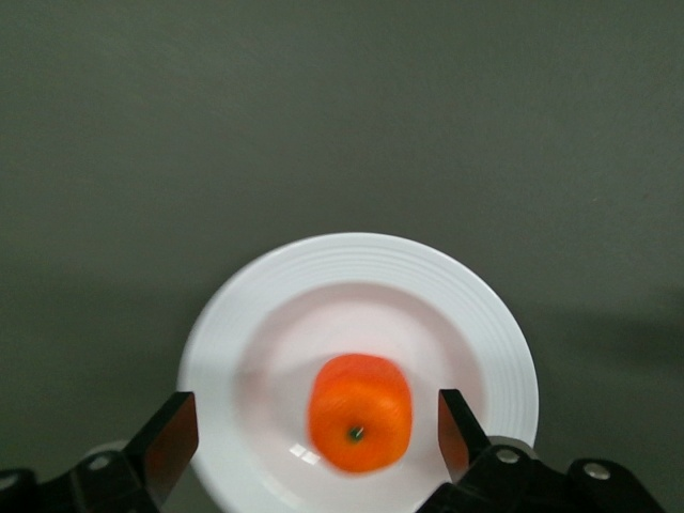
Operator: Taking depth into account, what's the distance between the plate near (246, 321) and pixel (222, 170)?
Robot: ~104 mm
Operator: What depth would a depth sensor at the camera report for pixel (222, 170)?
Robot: ~282 mm
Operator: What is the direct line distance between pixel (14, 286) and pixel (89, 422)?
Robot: ~116 mm
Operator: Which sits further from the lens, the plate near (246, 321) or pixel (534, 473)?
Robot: The plate near (246, 321)
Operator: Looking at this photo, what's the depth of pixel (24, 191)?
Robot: ~292 mm
